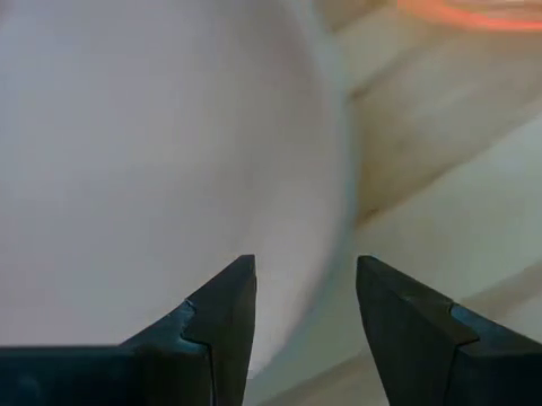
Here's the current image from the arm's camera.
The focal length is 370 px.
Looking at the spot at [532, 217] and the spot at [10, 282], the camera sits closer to the spot at [532, 217].
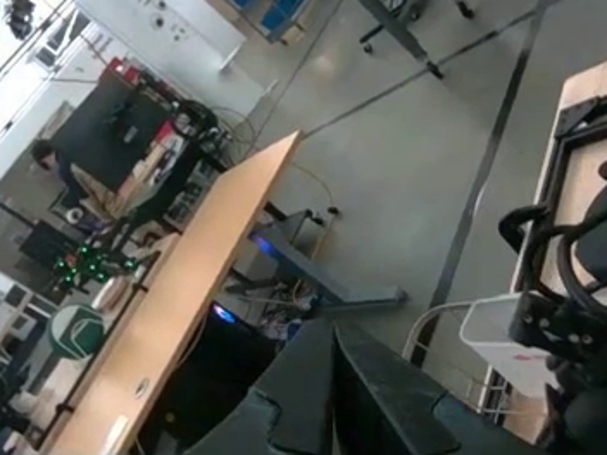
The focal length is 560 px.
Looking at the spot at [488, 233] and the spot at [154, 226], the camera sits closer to the spot at [488, 233].
